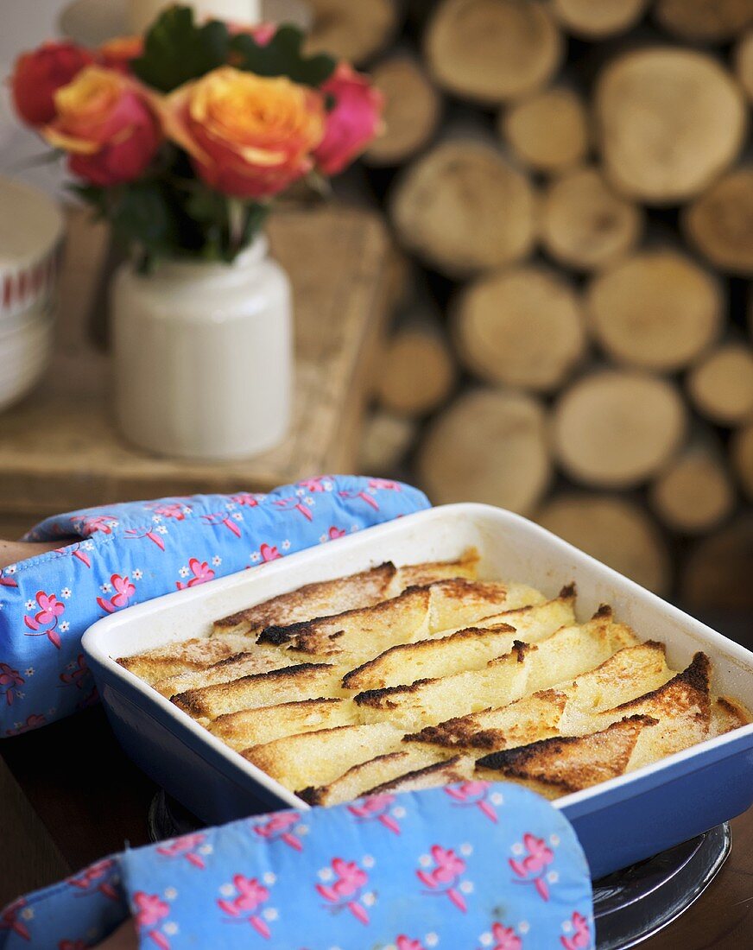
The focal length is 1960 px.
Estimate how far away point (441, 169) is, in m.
1.593
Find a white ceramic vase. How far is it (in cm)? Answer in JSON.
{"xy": [204, 355], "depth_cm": 131.3}
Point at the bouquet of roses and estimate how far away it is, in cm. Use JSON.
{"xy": [193, 126], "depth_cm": 119.5}
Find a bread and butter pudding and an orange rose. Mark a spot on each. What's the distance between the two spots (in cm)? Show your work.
Bread and butter pudding: at (436, 684), depth ≈ 81.8 cm
Orange rose: at (246, 129), depth ≈ 119.0 cm
Offset across the image ≈ 31.4 cm
Depth offset = 119.0 - 81.8 = 37.2 cm
Distance = sqrt(offset across the image^2 + depth offset^2) = sqrt(31.4^2 + 37.2^2) = 48.7 cm
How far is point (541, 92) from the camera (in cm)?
156.9
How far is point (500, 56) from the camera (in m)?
1.547
